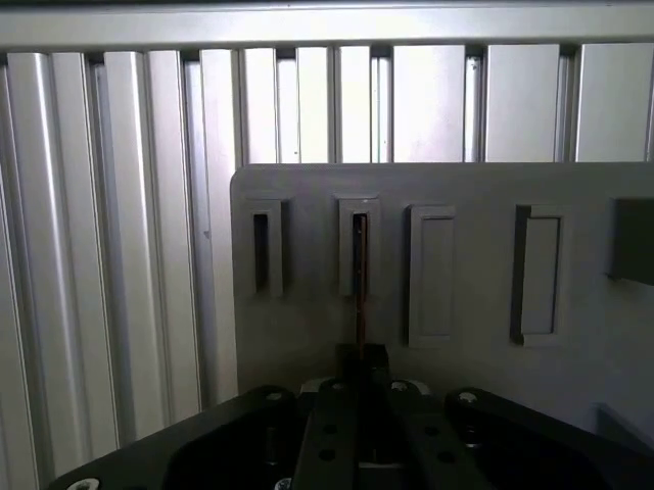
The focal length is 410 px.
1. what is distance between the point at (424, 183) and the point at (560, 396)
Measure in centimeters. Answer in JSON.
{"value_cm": 11.3}
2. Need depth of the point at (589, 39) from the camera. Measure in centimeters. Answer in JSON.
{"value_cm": 16.6}
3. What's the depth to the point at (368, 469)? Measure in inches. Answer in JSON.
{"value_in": 3.3}
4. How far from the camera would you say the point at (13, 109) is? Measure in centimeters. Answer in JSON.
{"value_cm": 17.0}
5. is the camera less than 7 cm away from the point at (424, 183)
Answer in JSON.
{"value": false}
